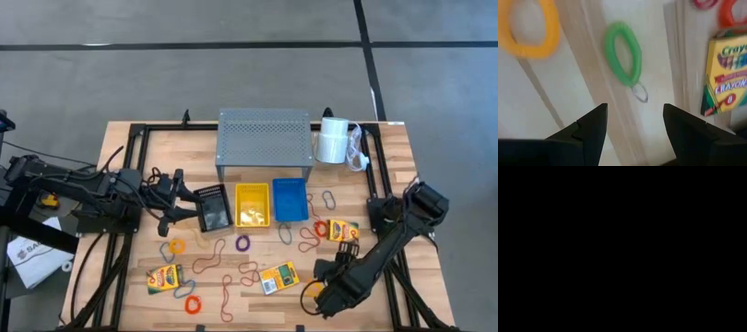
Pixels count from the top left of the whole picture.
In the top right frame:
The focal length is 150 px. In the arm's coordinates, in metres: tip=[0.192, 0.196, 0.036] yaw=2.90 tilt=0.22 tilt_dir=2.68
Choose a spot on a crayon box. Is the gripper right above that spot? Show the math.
Crayon box: at (730, 76)
Spot straight below the gripper: (621, 82)
Offset right in the image: about 0.129 m
Offset up in the image: about -0.001 m
Image right, in the arm's axes = (cos(yaw), sin(yaw)) = (cos(2.90), sin(2.90)) = (-0.971, 0.239)
Image up, in the arm's axes = (-sin(yaw), cos(yaw)) = (-0.239, -0.971)
Move = offset right * image right + offset up * image up = 0.129 * (-0.971, 0.239) + (-0.001) * (-0.239, -0.971) = (-0.125, 0.032) m
New position = tip + move = (0.192, 0.196) + (-0.125, 0.032) = (0.067, 0.228) m
Length of the move = sqrt((-0.125)^2 + 0.032^2) = 0.129 m
Lined up (within 0.02 m)? 0.129 >= 0.02, so no
